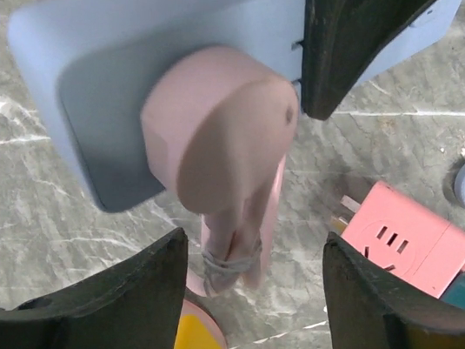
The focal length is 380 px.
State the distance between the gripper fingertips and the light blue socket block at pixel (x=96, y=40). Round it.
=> 10 cm
